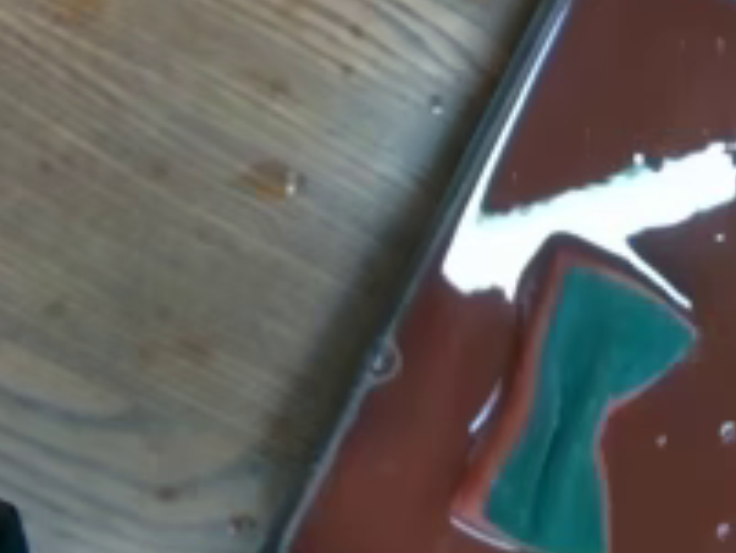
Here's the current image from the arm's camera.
Looking at this photo, what's the depth of the surface at x=357, y=236, in m? -> That's 0.408 m.
Guess how far the surface at x=474, y=551 is from the lens. (Unit: m) -> About 0.412 m from the camera.
How far does the surface at x=137, y=305 lie from the point of view of this shot, in m? -> The surface at x=137, y=305 sits about 0.409 m away.
From this vantage point, how far off is the surface at x=682, y=375, in m? -> Close to 0.410 m.
How far back from the lens is the surface at x=360, y=155, in m? -> Roughly 0.406 m.
How far is the surface at x=404, y=97 to the surface at x=49, y=199, in m? -> That's roughly 0.117 m.
